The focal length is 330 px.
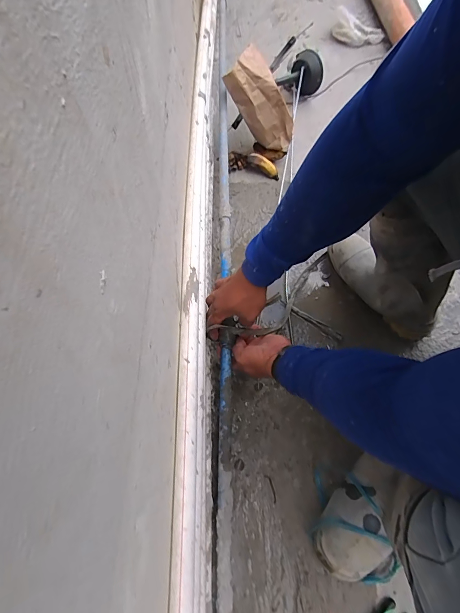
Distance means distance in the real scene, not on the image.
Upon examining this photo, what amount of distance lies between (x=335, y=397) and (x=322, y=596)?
42.9cm

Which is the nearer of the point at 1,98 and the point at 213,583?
the point at 1,98

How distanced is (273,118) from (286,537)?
95.0 centimetres

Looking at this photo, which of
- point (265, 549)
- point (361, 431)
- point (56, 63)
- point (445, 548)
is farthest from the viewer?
point (265, 549)

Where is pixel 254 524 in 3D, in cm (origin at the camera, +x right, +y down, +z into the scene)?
(4.5, 39.1, 60.3)

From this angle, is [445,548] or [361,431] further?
[361,431]

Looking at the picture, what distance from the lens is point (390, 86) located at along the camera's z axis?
0.975ft

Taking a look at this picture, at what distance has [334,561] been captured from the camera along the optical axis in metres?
0.524

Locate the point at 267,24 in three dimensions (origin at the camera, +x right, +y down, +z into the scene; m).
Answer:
(0.148, -1.116, 1.304)

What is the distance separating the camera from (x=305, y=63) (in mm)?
1021

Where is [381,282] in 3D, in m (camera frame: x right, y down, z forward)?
(0.303, -0.048, 0.663)

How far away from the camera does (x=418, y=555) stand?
0.929ft

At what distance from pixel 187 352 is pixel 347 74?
1.200 metres

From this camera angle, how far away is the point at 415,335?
0.711 m

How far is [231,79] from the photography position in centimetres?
78.9

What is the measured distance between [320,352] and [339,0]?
5.398 ft

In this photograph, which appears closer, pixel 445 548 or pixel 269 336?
pixel 445 548

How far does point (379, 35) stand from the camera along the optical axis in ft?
3.939

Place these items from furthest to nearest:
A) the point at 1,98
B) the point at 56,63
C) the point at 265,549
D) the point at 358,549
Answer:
the point at 265,549 > the point at 358,549 > the point at 56,63 > the point at 1,98

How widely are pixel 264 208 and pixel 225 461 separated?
24.97 inches

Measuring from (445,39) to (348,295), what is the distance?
577mm

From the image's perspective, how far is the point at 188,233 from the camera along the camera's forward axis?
53.4 centimetres

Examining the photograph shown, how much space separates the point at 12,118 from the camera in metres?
0.104
